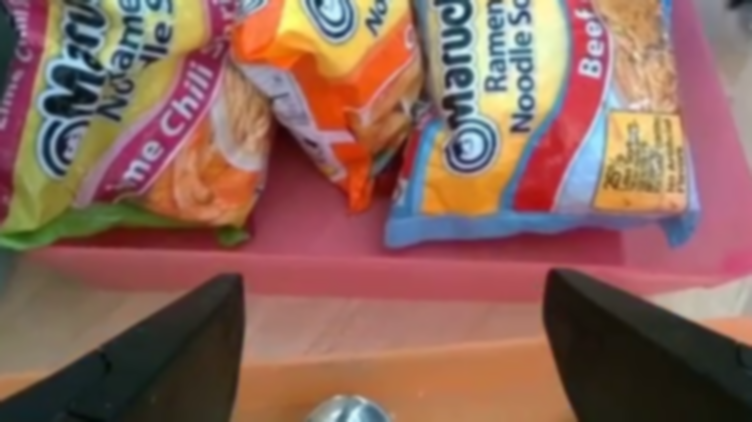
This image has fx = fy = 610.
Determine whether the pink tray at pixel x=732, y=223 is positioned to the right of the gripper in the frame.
Yes.
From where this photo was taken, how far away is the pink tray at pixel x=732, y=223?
21.5 centimeters.
